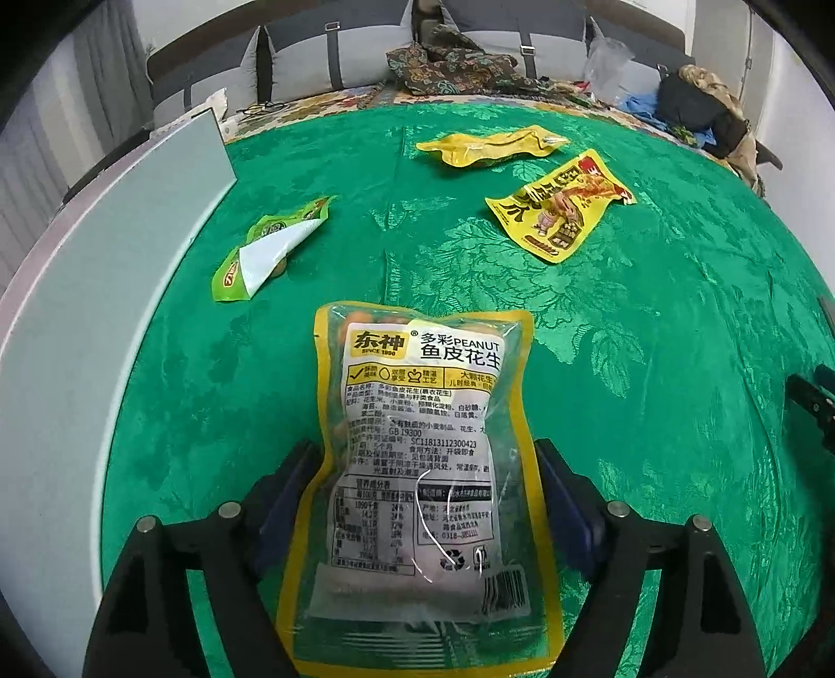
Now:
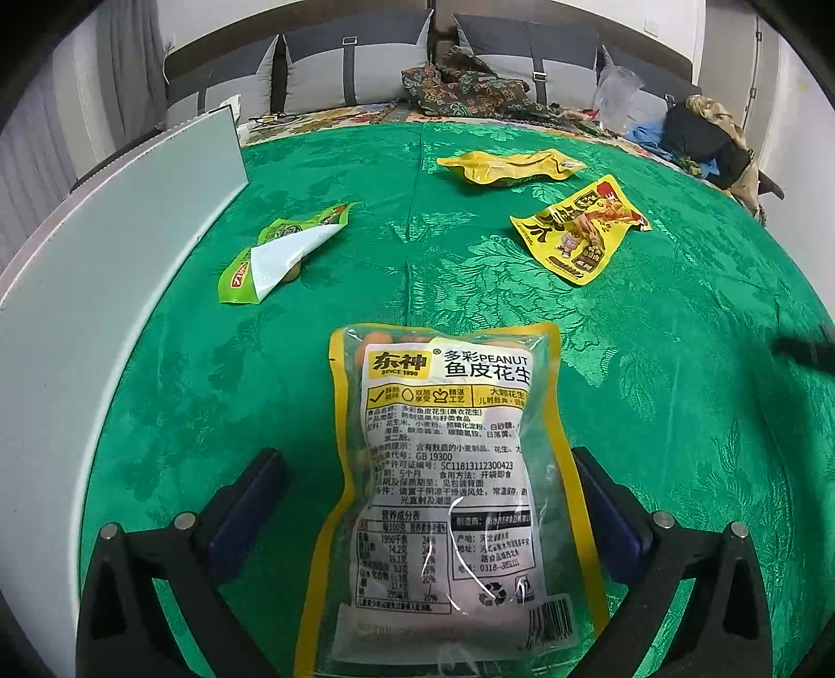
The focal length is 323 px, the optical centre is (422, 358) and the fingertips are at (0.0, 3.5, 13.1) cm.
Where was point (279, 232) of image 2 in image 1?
[265, 229]
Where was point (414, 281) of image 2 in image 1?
[392, 268]
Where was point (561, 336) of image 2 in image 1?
[534, 316]
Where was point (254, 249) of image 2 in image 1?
[243, 249]
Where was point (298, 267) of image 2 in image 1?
[284, 262]
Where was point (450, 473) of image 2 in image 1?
[419, 448]
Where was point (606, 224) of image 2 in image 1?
[586, 199]
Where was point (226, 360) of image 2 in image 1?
[222, 355]
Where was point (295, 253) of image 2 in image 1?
[280, 250]
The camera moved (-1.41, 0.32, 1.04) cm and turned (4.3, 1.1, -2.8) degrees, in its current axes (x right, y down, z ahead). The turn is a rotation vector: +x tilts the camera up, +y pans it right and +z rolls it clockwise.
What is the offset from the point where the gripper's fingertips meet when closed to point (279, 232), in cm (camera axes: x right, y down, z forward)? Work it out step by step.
Same point in image 1: (265, 229)
Lens distortion: too large to triangulate
Depth by eye ≈ 18.2 cm
Right of the camera ≈ -9.2 cm
Down from the camera ≈ -8.1 cm
Offset = (right, down, depth) − fingertips = (-9.2, -8.1, 18.2) − (0.0, 3.5, 13.1) = (-9.2, -11.6, 5.1) cm
Between the fingers? no
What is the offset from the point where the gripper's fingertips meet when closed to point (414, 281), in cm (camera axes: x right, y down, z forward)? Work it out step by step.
Same point in image 1: (392, 268)
Lens distortion: small
With the camera's turn undone = (392, 268) rotated by (-4.3, -1.1, 2.8) degrees = (390, 292)
Parallax in x = 390 − 414 = -24 px
Pixels from centre = 390 − 422 = -32 px
Depth = (focal length × move right − pixels from centre × move ahead) / parallax = (323 × (-1.41) − (-32) × 1.04) / (-24) = (-455.43 − (-33.28)) / (-24) = -422.15 / (-24) = 17.6 cm
Right of the camera = (x − centre x) × depth / focal length = (414 − 422) × 17.6 / 323 = -0.4 cm
Down from the camera = (y − centre y) × depth / focal length = (281 − 358) × 17.6 / 323 = -4.2 cm
Offset = (right, down, depth) − fingertips = (-0.4, -4.2, 17.6) − (0.0, 3.5, 13.1) = (-0.4, -7.7, 4.5) cm
Between the fingers? no
